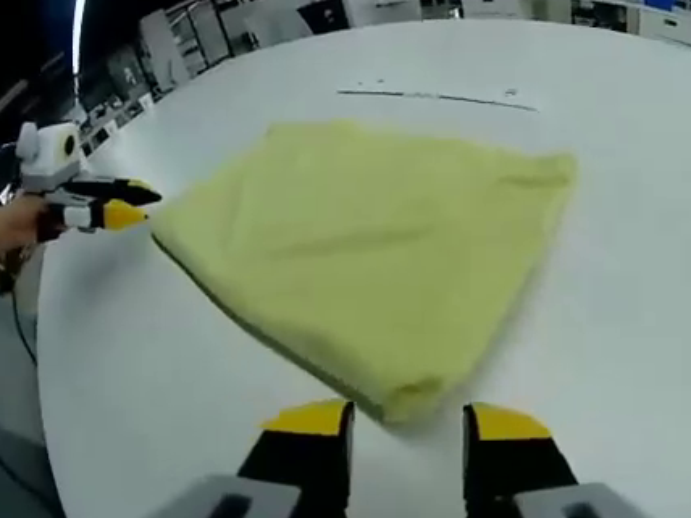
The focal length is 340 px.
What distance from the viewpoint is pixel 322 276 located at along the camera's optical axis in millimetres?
214

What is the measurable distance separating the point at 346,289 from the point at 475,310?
76 millimetres

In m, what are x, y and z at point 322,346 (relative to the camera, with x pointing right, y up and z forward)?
(-0.013, -0.047, 0.178)

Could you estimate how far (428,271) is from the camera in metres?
0.188

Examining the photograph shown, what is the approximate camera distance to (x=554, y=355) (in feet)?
0.426

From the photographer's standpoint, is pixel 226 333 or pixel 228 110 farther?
pixel 228 110

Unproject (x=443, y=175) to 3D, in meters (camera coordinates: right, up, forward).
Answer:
(0.074, 0.064, 0.245)

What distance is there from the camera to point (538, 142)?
0.244 m

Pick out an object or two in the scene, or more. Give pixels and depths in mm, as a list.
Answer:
- garment (367, 246): 218 mm

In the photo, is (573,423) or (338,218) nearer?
(573,423)

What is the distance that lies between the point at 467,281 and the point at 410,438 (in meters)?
0.088

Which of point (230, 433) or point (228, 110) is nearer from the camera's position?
point (230, 433)

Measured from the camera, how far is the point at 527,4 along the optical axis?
5.025 ft

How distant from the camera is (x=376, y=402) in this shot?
0.146m

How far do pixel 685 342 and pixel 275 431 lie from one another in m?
0.186

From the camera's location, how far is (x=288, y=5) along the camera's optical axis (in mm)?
2500

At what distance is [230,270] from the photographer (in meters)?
0.250

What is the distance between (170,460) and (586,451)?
0.211 m
